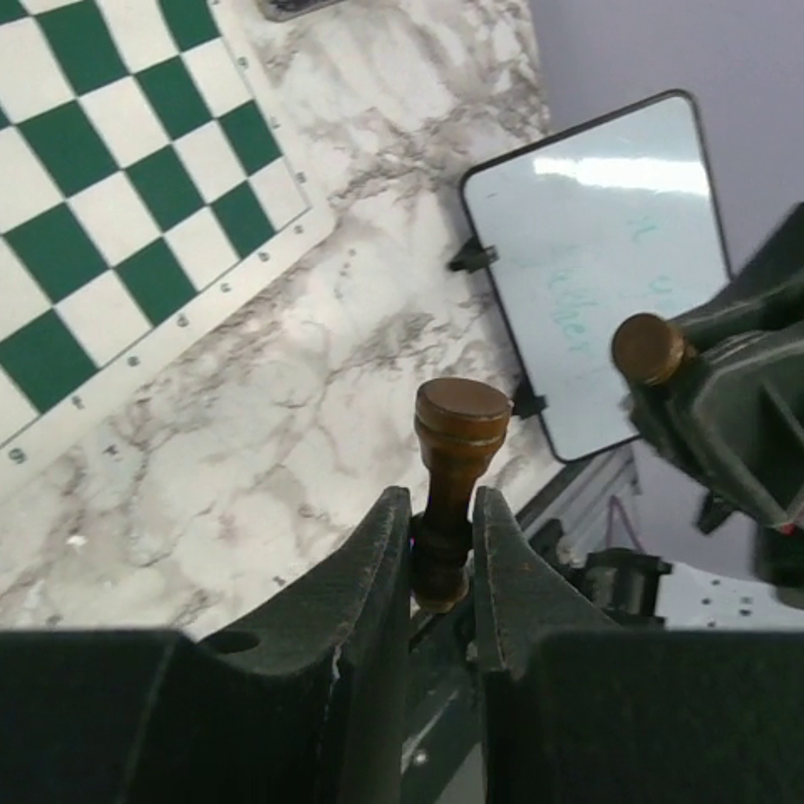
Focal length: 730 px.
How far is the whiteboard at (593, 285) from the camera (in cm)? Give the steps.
Real span ≈ 20.3 cm
Edge pixels: (506, 317), (720, 240)
Span in pixels = √((720 - 506)² + (317 - 240)²) = 227 px
Depth = focal length × real span / span in pixels = 730 × 20.3 / 227 = 65.3 cm
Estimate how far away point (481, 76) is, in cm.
67.6
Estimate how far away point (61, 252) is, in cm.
34.4
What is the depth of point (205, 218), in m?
0.413
